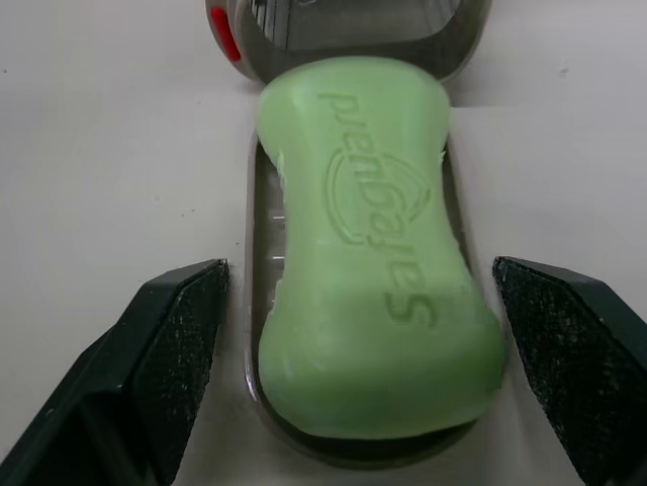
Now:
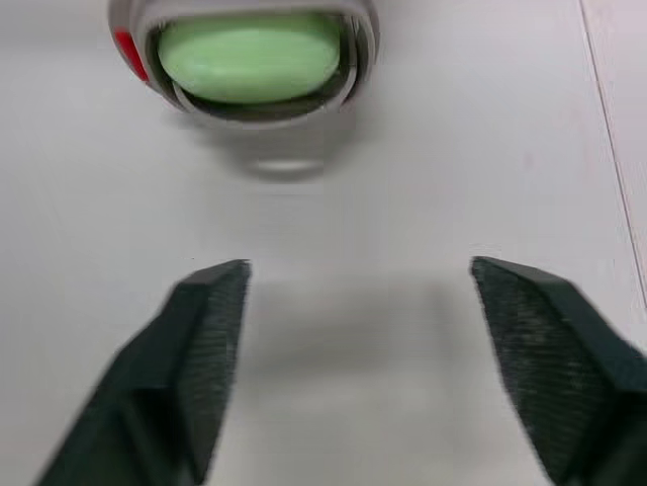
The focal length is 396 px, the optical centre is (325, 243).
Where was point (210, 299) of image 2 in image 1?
on the gripper
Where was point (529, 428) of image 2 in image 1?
on the gripper
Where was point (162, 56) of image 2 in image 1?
moved
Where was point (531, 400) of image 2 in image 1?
on the gripper
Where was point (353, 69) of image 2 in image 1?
moved
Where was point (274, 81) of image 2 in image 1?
moved
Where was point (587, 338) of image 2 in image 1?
on the gripper
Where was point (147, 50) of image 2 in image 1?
moved
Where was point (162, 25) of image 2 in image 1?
moved
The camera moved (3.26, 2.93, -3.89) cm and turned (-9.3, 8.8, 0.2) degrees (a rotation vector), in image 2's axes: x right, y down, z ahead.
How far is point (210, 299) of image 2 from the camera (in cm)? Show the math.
Same point in image 1: it moves with the camera, so can't triangulate
Depth ~ 7.4 cm
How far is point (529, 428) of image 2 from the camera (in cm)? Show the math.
Same point in image 1: it moves with the camera, so can't triangulate
Depth ~ 7.7 cm
